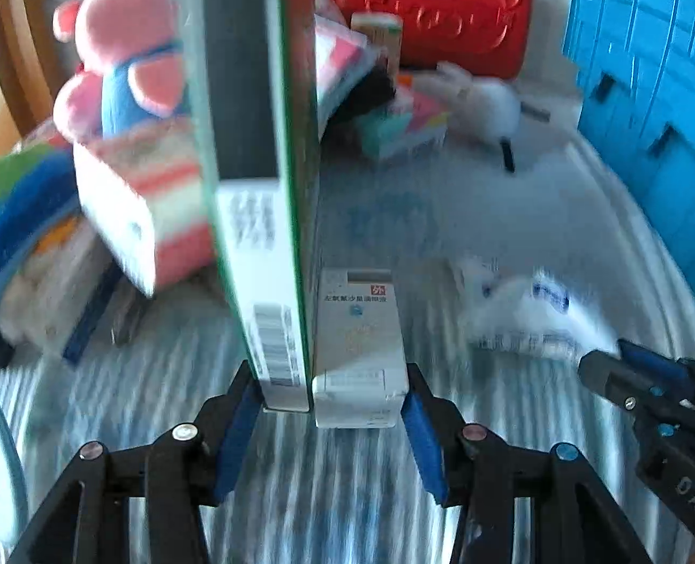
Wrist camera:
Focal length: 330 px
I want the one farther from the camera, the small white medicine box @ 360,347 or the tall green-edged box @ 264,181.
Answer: the small white medicine box
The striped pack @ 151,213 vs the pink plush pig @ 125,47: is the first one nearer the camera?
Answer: yes
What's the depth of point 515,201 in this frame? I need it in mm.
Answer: ~228 mm
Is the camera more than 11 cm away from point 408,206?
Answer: yes
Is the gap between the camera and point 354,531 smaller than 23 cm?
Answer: yes
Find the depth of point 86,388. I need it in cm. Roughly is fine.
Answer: ~13 cm
